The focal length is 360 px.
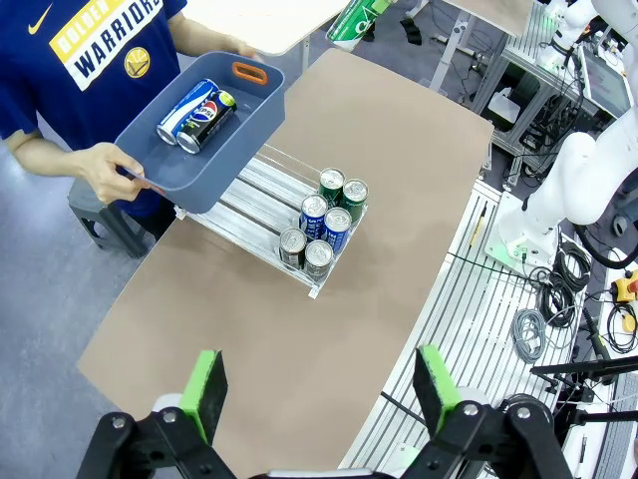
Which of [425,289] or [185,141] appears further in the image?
[425,289]

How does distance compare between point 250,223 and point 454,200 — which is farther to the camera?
point 454,200

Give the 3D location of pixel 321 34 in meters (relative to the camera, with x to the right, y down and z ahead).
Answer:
(0.004, -1.576, 2.408)

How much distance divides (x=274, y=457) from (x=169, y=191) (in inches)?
21.13

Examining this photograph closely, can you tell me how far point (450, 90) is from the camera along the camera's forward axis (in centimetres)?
228.1

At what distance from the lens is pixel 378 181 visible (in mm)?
881

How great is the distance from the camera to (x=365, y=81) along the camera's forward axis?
101.9 cm

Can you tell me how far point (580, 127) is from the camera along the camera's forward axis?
159.2cm

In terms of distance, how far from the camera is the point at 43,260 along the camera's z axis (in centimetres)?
160.7

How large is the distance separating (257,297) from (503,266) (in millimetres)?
714

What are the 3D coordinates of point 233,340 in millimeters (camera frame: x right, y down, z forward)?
(-181, 202, 711)

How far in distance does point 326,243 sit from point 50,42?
63.4cm

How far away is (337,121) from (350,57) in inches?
11.82

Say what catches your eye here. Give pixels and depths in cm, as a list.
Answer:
- dispenser (249, 196): 83.3 cm

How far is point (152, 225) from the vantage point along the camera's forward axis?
101.3 cm

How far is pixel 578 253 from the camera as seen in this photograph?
99.6 centimetres

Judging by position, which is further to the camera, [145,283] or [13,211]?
[13,211]

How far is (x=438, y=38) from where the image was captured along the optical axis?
8.166 feet
